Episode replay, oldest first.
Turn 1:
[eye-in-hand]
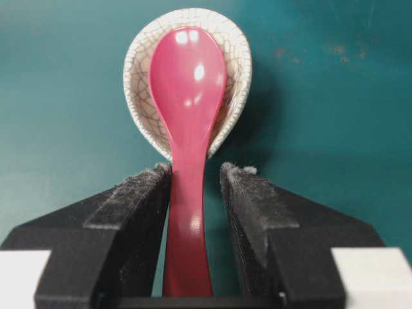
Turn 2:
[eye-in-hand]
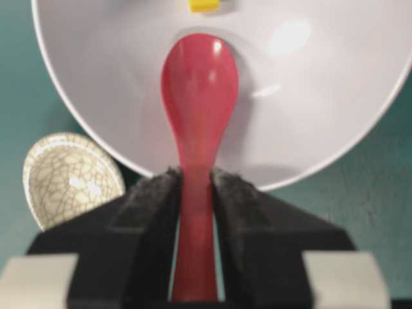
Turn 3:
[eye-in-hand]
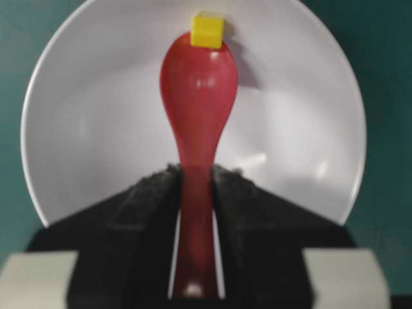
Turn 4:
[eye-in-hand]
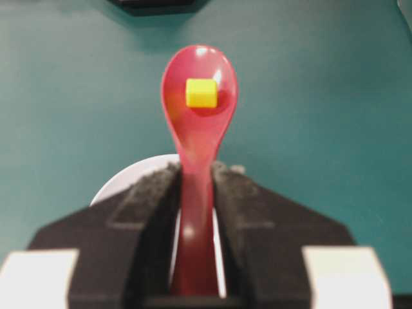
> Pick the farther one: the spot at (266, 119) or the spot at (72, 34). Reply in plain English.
It would be the spot at (72, 34).
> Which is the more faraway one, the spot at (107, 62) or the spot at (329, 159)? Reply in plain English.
The spot at (107, 62) is farther.
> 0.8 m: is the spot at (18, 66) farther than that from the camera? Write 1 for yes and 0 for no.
0
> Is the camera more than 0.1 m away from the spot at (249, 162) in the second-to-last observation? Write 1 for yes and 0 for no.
1
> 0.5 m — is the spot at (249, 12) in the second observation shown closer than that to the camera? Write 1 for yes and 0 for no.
1
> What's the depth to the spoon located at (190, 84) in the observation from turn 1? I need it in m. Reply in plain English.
That's 0.202 m.
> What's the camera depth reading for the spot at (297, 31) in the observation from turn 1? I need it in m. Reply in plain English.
Roughly 0.238 m.
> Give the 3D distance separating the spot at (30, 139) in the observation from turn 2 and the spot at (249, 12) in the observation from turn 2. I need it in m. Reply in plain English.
About 0.157 m.
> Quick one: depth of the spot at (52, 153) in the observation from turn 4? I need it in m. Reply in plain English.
It's about 0.468 m away.
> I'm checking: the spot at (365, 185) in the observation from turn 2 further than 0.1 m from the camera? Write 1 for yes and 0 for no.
1
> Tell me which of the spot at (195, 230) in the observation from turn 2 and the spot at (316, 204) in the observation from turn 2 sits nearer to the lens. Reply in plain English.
The spot at (195, 230) in the observation from turn 2 sits closer.
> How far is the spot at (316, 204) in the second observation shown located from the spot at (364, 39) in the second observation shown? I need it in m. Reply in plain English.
Looks like 0.109 m.
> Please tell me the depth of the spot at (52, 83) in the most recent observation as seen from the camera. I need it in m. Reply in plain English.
Roughly 0.527 m from the viewpoint.
